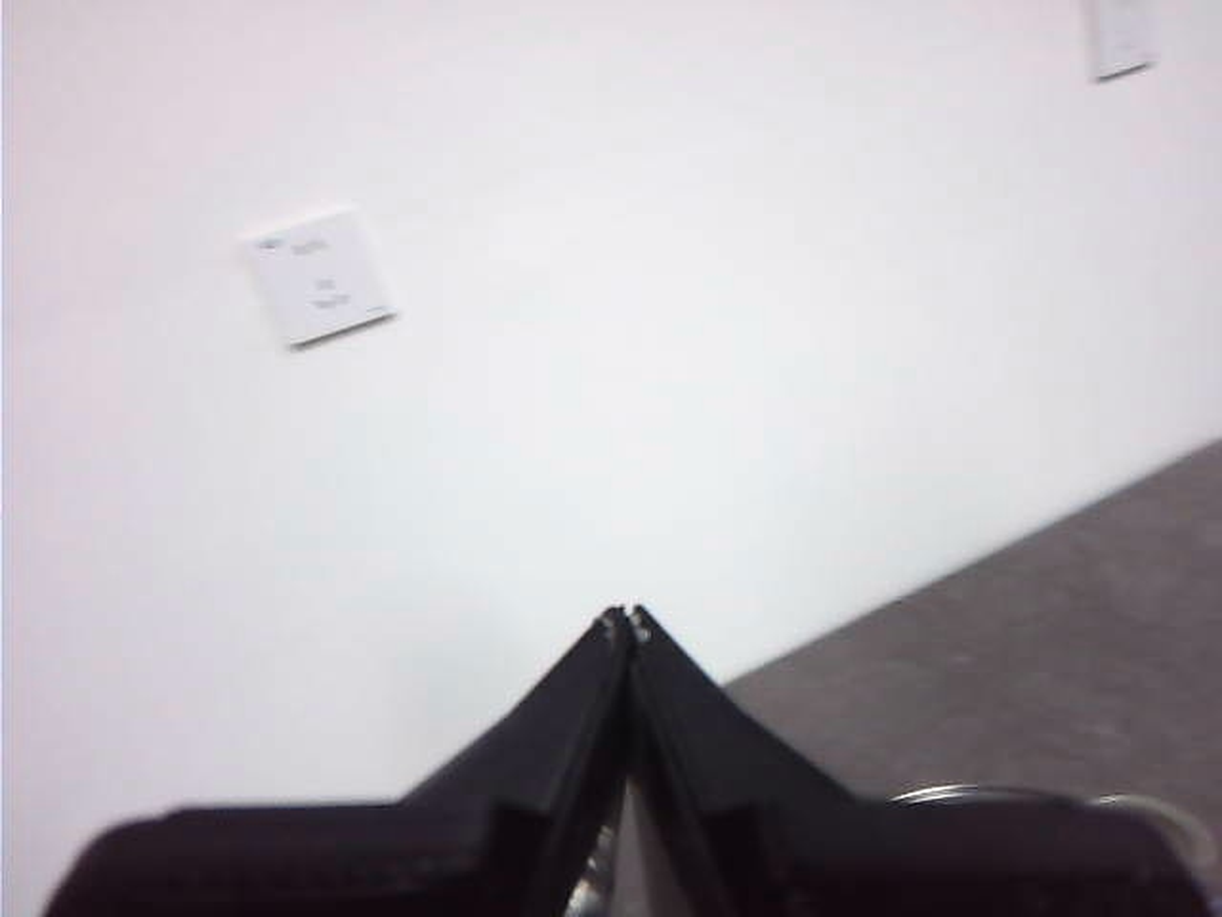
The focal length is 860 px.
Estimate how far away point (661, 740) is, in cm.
9.1
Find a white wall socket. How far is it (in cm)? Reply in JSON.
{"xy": [319, 276], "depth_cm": 68.5}
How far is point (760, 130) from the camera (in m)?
0.775
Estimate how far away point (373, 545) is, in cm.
76.3
